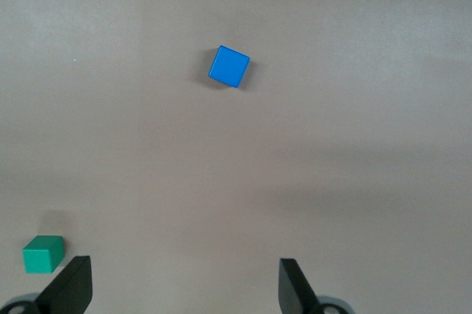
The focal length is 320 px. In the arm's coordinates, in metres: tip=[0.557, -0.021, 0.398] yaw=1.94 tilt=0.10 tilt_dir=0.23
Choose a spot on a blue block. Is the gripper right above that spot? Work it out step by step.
Blue block: at (230, 64)
Spot straight below the gripper: (203, 134)
Gap right in the image ≈ 0.042 m
Gap up in the image ≈ 0.117 m
Image right, in the arm's axes = (cos(yaw), sin(yaw)) = (cos(1.94), sin(1.94)) = (-0.361, 0.933)
Image up, in the arm's axes = (-sin(yaw), cos(yaw)) = (-0.933, -0.361)
Move = gap right × image right + gap up × image up = 0.042 × (-0.361, 0.933) + 0.117 × (-0.933, -0.361) = (-0.124, -0.003) m
Goal = tip + move = (0.557, -0.021) + (-0.124, -0.003) = (0.433, -0.024) m
Length of the move = √((-0.124)² + (-0.003)²) = 0.124 m
Lined up (within 0.02 m)? 0.124 ≥ 0.02, so no
